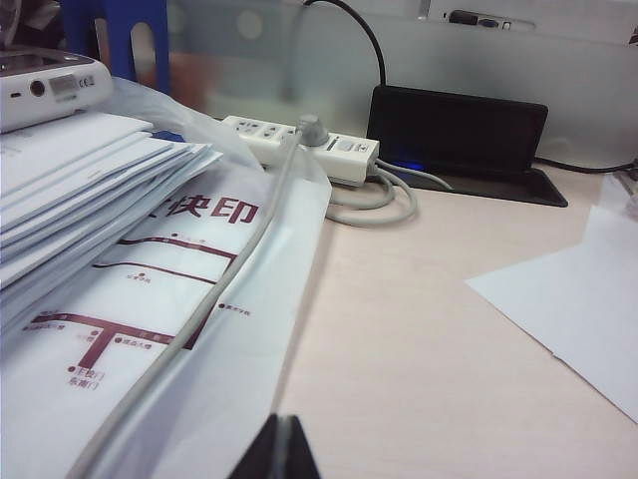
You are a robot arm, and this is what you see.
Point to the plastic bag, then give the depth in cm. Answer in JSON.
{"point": [130, 298], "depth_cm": 29.8}
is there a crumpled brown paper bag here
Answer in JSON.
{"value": false}
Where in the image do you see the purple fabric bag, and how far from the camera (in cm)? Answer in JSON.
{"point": null, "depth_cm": null}
